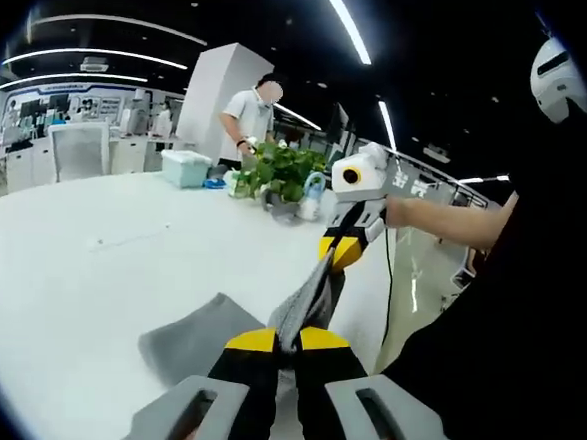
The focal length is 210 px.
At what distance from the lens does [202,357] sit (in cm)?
22.0

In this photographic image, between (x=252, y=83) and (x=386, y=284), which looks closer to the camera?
(x=386, y=284)

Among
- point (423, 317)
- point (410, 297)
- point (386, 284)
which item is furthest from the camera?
point (410, 297)

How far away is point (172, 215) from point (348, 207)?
0.527 m

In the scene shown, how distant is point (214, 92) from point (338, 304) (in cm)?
350.6

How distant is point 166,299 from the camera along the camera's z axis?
295 mm

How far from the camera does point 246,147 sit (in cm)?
136.1

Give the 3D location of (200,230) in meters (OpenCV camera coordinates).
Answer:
(-0.259, 0.027, 0.552)

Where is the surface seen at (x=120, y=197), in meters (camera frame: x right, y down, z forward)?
(-0.603, -0.088, 0.556)

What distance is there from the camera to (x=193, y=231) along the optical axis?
536 millimetres

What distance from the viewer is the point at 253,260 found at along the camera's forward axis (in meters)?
0.501

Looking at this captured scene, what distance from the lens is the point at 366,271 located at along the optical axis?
62.8 centimetres

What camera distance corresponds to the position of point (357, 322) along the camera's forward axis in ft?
1.287

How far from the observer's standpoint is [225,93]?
2.853 m

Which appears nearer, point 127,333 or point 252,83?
point 127,333

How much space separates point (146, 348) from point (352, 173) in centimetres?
37.6

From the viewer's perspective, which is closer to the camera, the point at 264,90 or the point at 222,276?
the point at 222,276

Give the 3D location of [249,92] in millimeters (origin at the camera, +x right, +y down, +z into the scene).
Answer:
(-354, -1036, 1473)

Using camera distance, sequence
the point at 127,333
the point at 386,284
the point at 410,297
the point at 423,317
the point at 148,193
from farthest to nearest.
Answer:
the point at 410,297 → the point at 423,317 → the point at 148,193 → the point at 386,284 → the point at 127,333

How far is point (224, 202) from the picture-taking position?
2.665ft

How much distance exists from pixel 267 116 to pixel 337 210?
1.634 metres

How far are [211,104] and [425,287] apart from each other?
4.280 meters

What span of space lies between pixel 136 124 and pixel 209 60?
1.711 meters
